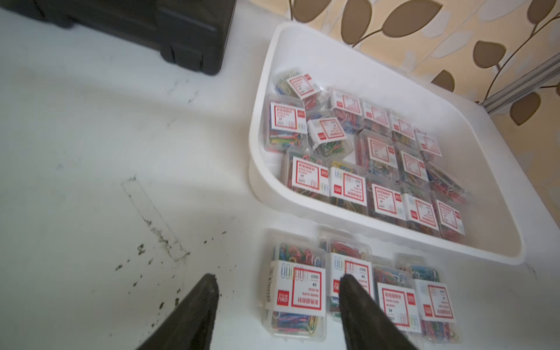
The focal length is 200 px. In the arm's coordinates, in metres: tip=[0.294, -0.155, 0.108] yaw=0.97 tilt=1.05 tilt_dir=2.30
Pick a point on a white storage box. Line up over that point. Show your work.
White storage box: pixel (453, 119)
Where the gripper would land: (238, 290)
Gap right in the image ≈ 0.342 m
Gap up in the image ≈ 0.247 m
Image right, in the arm's axes = (cos(yaw), sin(yaw)) = (cos(0.97), sin(0.97)) = (0.565, 0.825)
Image up, in the arm's axes = (-sin(yaw), cos(yaw)) = (-0.825, 0.565)
Move = gap right × image right + gap up × image up = 0.342 × (0.565, 0.825) + 0.247 × (-0.825, 0.565) = (-0.011, 0.422) m
New position = tip + move = (0.294, -0.155) + (-0.011, 0.422) = (0.283, 0.267) m
Length of the move = √((-0.011)² + 0.422²) = 0.422 m
Lined up to begin with (within 0.02 m)? 0.422 ≥ 0.02, so no
